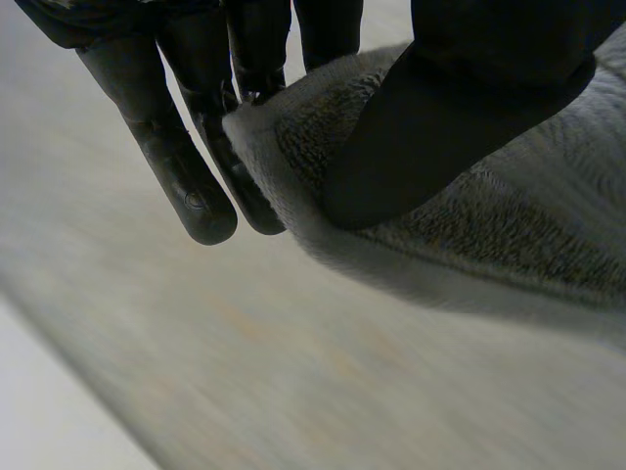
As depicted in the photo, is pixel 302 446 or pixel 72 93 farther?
pixel 72 93

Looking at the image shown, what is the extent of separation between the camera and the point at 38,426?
526mm

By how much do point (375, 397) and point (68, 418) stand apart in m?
0.421

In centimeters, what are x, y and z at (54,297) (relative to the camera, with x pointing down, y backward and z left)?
(9.6, -61.9, 42.3)

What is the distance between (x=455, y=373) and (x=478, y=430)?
7.2 cm

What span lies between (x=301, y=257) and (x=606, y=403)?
0.427 m

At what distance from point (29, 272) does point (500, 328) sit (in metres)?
0.737

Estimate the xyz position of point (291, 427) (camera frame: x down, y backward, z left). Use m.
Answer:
(0.255, -0.515, 0.030)

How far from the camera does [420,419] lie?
19.41 inches

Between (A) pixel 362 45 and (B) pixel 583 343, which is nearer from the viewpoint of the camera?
(B) pixel 583 343

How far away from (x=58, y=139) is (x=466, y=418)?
0.803m

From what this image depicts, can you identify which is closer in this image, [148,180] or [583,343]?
[583,343]

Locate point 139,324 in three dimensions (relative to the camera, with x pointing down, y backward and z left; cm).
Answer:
(13.2, -58.5, 26.7)

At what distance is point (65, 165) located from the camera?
67.6cm

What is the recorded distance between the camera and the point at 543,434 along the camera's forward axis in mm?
468

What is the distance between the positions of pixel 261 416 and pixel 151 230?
334mm

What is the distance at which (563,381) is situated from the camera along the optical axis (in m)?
0.478

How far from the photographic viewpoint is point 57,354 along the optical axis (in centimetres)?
58.7

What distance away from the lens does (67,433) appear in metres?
0.518

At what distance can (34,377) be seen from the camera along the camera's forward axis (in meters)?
0.553

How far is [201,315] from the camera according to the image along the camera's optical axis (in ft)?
1.877
